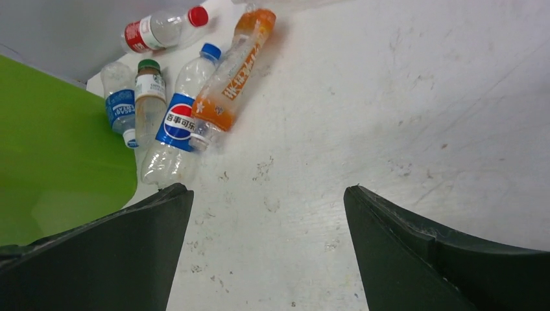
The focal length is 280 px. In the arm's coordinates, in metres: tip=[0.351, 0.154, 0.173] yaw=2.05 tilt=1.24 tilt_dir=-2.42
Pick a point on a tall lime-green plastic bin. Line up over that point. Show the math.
Tall lime-green plastic bin: pixel (67, 171)
Going straight down, the gripper lands at: (364, 212)
Gap right in the image ≈ -0.406 m
Gap up in the image ≈ 0.073 m
Image right, in the arm's axes = (cos(yaw), sin(yaw)) = (cos(2.05), sin(2.05)) = (-0.461, 0.887)
Image up, in the arm's axes = (-sin(yaw), cos(yaw)) = (-0.887, -0.461)
Move = gap right * image right + gap up * image up = -0.406 * (-0.461, 0.887) + 0.073 * (-0.887, -0.461) = (0.122, -0.394) m
New position = tip + move = (0.351, 0.154) + (0.122, -0.394) = (0.473, -0.240) m
Length of the move = sqrt(0.122^2 + (-0.394)^2) = 0.412 m
Lined up before the move (within 0.02 m)? 0.412 >= 0.02, so no
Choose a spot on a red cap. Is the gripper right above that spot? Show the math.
Red cap: pixel (197, 14)
Going straight down, the gripper lands at: (364, 212)
Gap right in the image ≈ -0.230 m
Gap up in the image ≈ 0.330 m
Image right, in the arm's axes = (cos(yaw), sin(yaw)) = (cos(2.05), sin(2.05)) = (-0.461, 0.887)
Image up, in the arm's axes = (-sin(yaw), cos(yaw)) = (-0.887, -0.461)
Move = gap right * image right + gap up * image up = -0.230 * (-0.461, 0.887) + 0.330 * (-0.887, -0.461) = (-0.187, -0.356) m
New position = tip + move = (0.351, 0.154) + (-0.187, -0.356) = (0.164, -0.202) m
Length of the move = sqrt((-0.187)^2 + (-0.356)^2) = 0.402 m
Lined up (within 0.02 m)? 0.402 >= 0.02, so no
